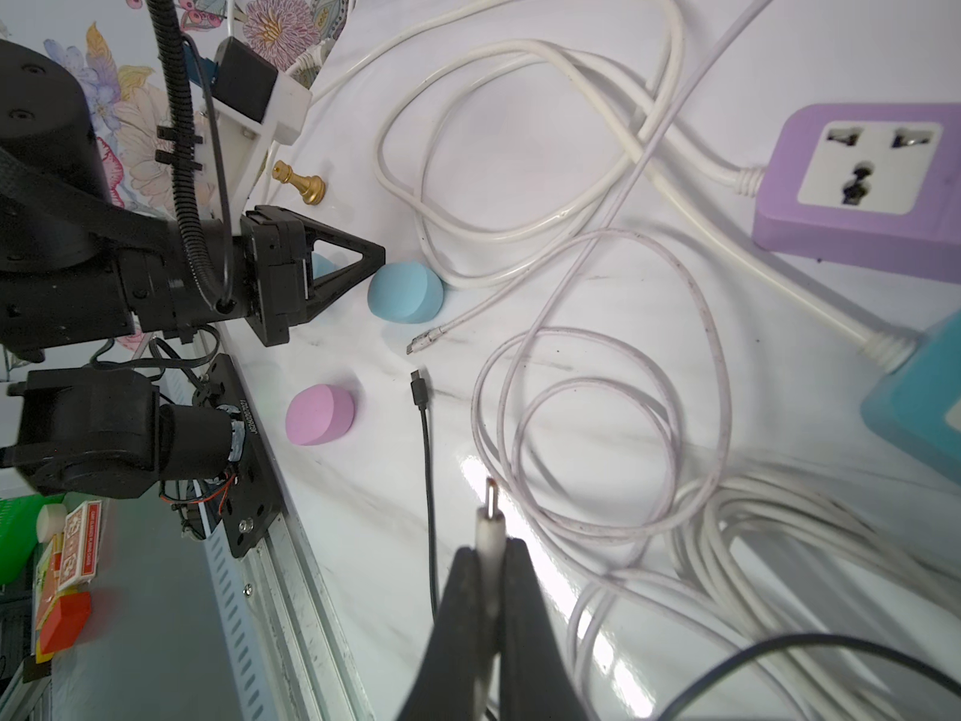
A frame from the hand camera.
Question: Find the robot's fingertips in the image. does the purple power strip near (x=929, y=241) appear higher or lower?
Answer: Higher

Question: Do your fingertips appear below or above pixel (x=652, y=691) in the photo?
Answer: Above

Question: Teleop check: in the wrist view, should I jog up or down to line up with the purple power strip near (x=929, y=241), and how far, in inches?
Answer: Up: 2 in

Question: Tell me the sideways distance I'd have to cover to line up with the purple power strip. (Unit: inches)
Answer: Right: 6 in

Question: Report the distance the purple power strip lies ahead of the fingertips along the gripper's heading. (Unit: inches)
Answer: ~3 in

